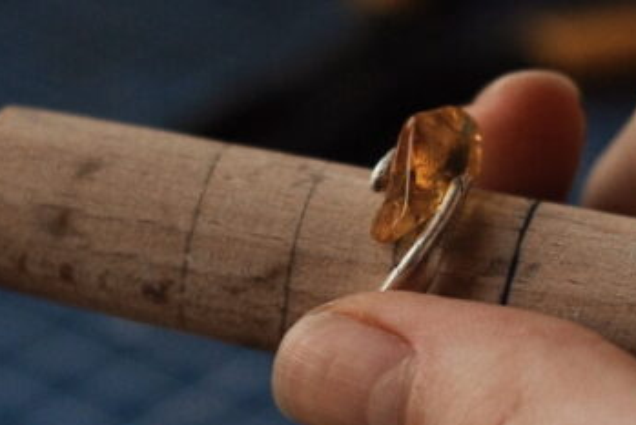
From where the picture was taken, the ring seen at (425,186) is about 0.30 m away.
